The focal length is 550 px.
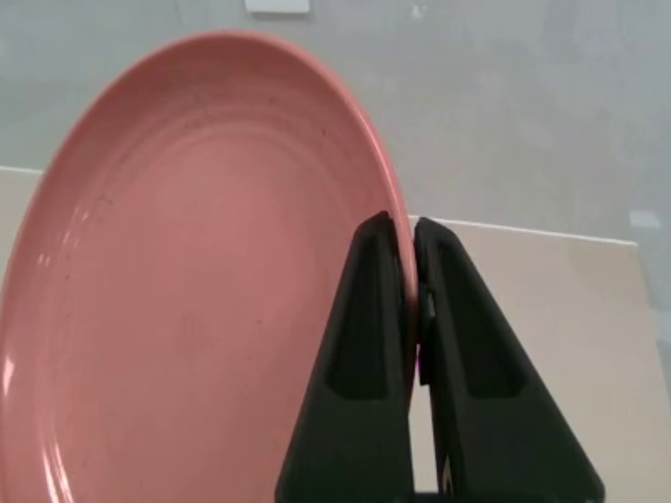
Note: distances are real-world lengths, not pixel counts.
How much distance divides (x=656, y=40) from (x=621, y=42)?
33mm

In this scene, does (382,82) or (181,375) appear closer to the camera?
(181,375)

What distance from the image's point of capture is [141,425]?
0.178 metres

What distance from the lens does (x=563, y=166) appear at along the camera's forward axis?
641mm

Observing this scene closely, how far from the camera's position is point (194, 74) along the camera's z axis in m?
0.170

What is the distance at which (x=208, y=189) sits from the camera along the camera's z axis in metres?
0.177

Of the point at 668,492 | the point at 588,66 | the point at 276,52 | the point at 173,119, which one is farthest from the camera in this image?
the point at 588,66

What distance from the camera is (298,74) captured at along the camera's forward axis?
150 mm

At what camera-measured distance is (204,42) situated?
0.163 meters

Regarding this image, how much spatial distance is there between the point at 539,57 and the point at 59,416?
570mm

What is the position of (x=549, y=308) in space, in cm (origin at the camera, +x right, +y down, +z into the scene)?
(23.4, 6.2, 58.2)

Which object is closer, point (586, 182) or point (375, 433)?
point (375, 433)

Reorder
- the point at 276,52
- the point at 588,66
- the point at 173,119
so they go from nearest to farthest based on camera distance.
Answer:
the point at 276,52 < the point at 173,119 < the point at 588,66

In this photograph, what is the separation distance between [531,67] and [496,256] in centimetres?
22.1

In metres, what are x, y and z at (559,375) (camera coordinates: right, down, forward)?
(0.216, 0.119, 0.515)

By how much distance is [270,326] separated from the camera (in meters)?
0.160

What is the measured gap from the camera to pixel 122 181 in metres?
0.190

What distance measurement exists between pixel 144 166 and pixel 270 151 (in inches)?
1.98

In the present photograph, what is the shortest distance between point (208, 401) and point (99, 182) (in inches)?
3.31

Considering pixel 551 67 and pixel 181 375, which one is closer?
pixel 181 375

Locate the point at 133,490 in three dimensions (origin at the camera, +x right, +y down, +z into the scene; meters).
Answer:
(-0.062, 0.074, 0.173)

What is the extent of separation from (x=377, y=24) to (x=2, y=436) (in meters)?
0.568

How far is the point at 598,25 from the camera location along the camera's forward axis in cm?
54.1
